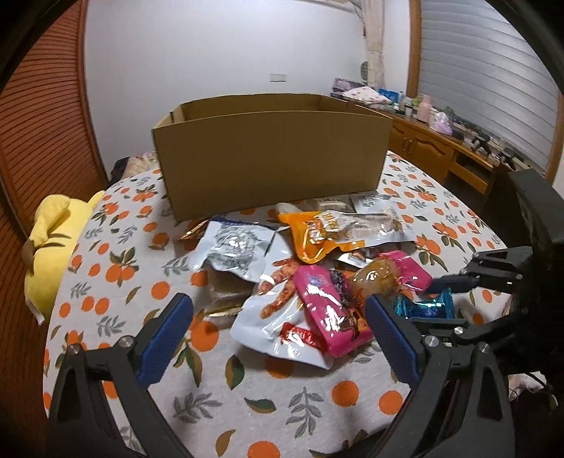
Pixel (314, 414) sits 10.5 centimeters from the camera.
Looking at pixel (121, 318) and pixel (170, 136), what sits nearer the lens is pixel (121, 318).
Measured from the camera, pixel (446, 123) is 101.7 centimeters away.
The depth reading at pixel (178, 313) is 9.1 centimeters.
